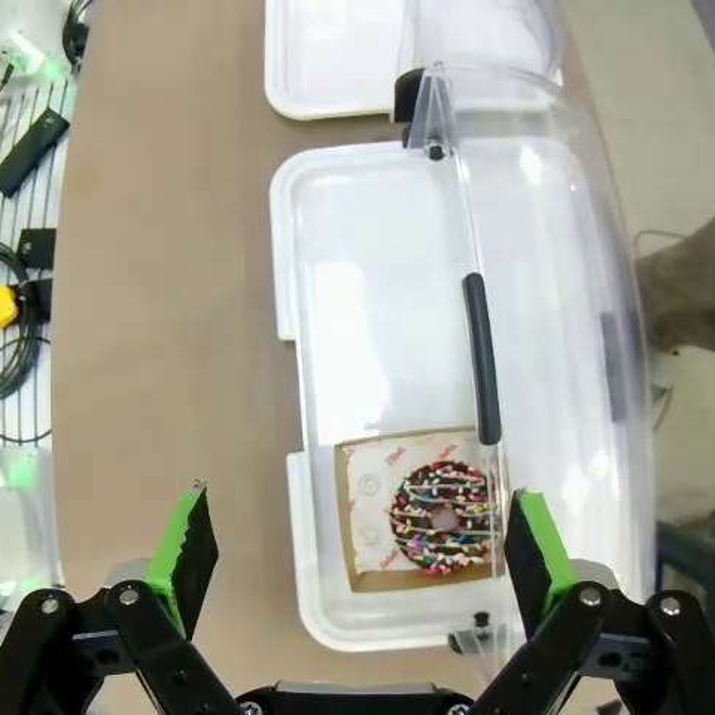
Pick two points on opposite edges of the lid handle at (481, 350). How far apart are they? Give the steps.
Physical size ~ 9.2 cm
Opposite edges: (474, 273), (490, 445)
Size in pixels = sqrt((490 - 474)**2 + (445 - 273)**2) = 173 px
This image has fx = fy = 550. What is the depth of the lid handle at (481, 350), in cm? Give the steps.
Depth = focal length * physical size / size in pixels = 550 * 9.2 / 173 = 29.2 cm
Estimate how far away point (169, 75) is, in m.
0.541
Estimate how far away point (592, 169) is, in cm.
45.6
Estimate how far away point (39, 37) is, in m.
0.668
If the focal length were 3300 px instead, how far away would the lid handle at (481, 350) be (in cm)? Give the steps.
Depth = focal length * physical size / size in pixels = 3300 * 9.2 / 173 = 175.5 cm
